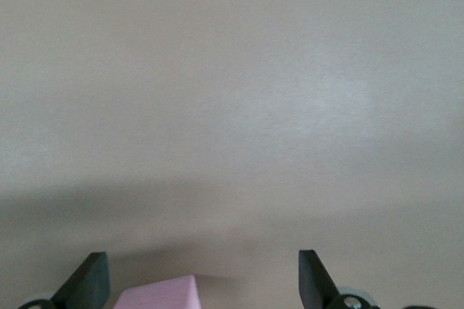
I need the distance between the fingertips and the small matte purple foam cube near (161, 308). A rough figure will do. Reply in plain English.
=> It measures 9 centimeters.
